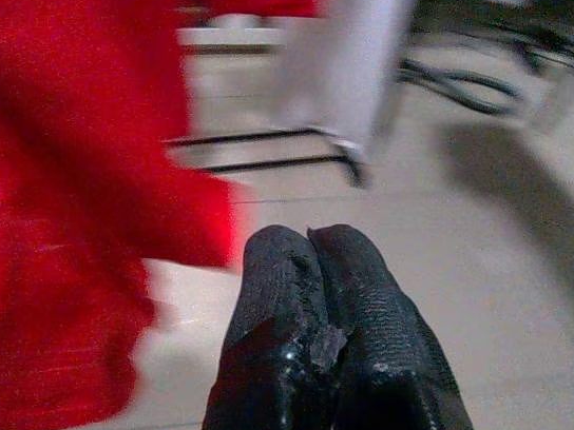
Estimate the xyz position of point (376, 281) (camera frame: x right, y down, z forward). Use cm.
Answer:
(1.5, 1.1, 6.9)

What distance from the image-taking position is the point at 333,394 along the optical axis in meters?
0.059

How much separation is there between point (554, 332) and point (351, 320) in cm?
98.5

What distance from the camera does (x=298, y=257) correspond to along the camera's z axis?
0.075m

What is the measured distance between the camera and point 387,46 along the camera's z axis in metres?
0.968

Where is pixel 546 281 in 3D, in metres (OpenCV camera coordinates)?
(0.568, 0.147, 0.920)

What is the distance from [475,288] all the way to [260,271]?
942 mm

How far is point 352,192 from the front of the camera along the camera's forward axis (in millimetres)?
1093

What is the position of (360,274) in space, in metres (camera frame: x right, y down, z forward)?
(0.012, 0.010, 0.071)

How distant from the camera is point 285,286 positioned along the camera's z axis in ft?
0.220

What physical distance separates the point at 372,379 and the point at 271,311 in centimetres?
1.7

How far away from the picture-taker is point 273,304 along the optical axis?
6.4 centimetres

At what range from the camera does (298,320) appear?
61 millimetres

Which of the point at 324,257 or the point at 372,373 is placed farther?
the point at 324,257

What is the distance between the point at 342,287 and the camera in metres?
0.070

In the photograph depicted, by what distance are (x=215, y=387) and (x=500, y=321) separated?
3.098ft

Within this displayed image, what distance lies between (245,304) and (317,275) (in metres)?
0.014

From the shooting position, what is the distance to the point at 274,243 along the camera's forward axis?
0.256ft
